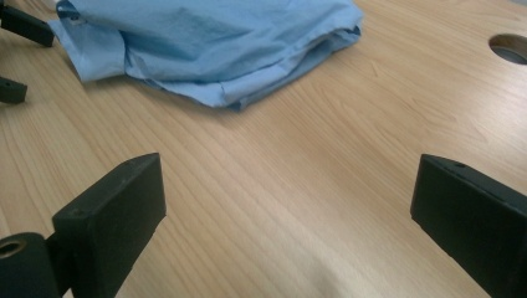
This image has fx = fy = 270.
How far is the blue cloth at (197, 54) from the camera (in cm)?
24.5
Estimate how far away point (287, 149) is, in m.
0.205
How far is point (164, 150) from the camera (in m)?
0.205
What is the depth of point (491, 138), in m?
0.207
